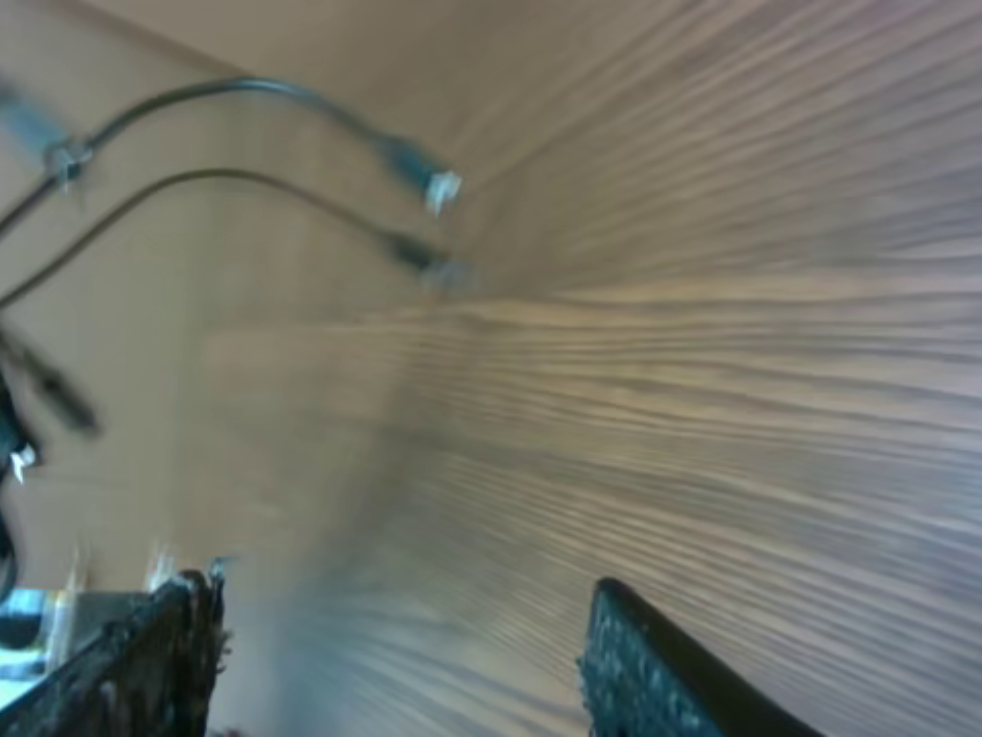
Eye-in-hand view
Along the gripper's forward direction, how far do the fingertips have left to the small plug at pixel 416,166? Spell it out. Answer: Forty centimetres.
